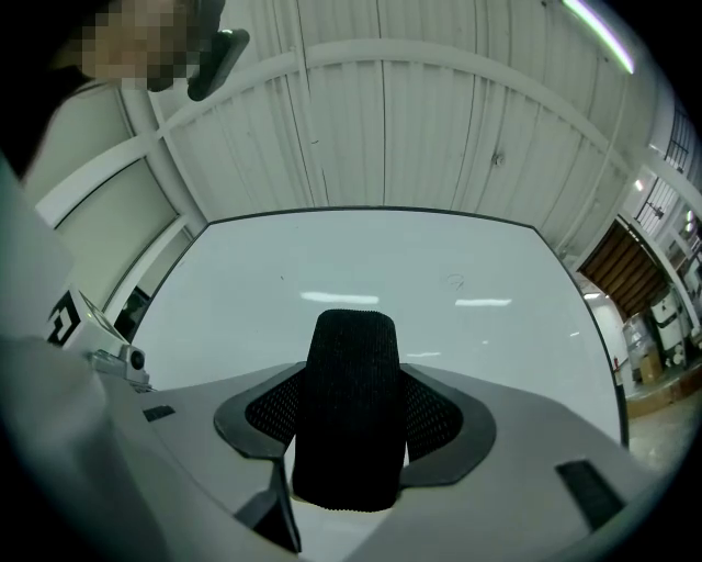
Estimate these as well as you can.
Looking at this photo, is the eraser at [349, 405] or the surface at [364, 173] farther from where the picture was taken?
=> That's the surface at [364, 173].
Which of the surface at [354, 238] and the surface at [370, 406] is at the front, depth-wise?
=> The closer one is the surface at [370, 406].
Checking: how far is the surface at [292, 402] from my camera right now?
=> It's about 7 cm away.
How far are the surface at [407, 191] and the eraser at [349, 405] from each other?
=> They're about 168 cm apart.
